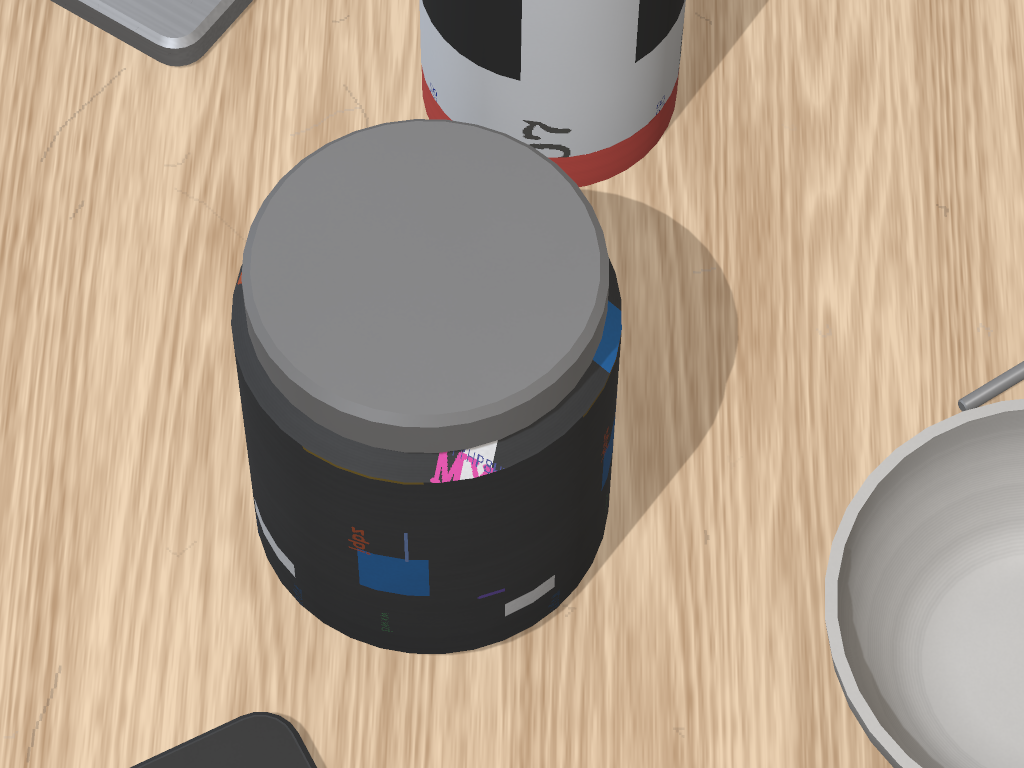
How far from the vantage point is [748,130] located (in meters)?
0.845

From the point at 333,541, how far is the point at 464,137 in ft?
0.319

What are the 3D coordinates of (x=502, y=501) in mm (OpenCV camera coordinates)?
(-2, 26, 699)

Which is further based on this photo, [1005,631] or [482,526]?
[1005,631]

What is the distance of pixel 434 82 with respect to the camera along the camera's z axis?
824mm

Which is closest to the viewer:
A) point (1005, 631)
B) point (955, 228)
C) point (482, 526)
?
point (482, 526)

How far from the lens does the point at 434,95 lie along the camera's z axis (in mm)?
830

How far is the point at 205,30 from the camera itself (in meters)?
0.848

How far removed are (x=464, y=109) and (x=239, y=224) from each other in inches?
2.65

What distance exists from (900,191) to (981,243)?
2.6 centimetres

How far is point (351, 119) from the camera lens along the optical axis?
0.846 m

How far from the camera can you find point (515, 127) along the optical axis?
812mm

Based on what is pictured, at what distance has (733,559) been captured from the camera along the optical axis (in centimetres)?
77.8

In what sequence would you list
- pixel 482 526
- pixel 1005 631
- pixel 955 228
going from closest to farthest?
1. pixel 482 526
2. pixel 1005 631
3. pixel 955 228

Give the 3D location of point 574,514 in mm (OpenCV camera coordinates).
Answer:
(15, 30, 731)

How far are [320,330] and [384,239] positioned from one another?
0.089 ft

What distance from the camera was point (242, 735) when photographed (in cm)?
74.3

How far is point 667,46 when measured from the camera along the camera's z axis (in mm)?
807

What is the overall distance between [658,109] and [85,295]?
0.158 metres

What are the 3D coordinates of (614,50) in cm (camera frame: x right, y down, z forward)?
(2.6, -8.4, 78.7)

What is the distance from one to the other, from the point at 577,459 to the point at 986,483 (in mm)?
120

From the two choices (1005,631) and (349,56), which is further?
(349,56)
